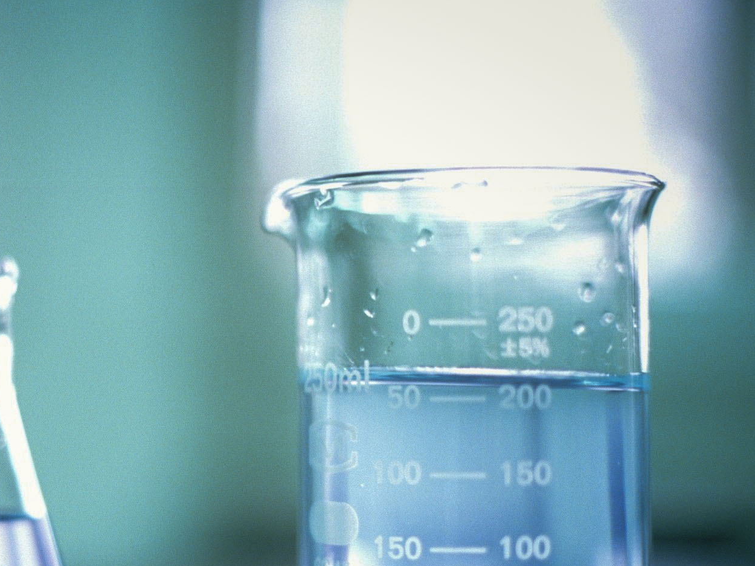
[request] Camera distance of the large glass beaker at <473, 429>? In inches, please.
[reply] 15.5 inches
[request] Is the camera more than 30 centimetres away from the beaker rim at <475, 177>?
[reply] yes
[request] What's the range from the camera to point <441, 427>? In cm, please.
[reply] 39.5 centimetres
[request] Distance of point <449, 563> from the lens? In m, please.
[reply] 0.392 metres
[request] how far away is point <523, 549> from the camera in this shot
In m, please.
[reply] 0.391 metres
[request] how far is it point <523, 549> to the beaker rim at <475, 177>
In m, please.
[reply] 0.072 metres
